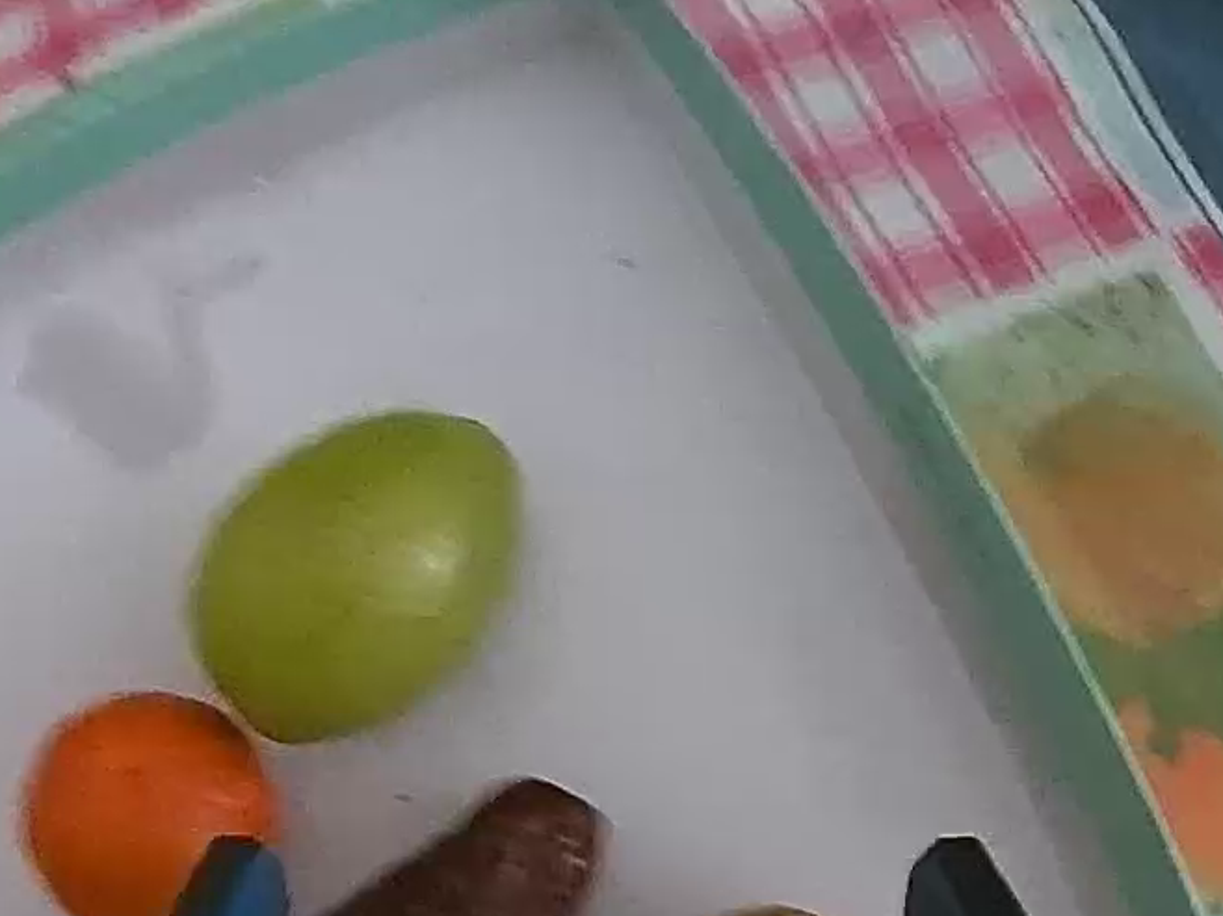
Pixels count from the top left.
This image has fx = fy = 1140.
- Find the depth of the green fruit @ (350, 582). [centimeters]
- 14.1 centimeters
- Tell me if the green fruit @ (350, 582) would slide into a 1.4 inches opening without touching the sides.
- no
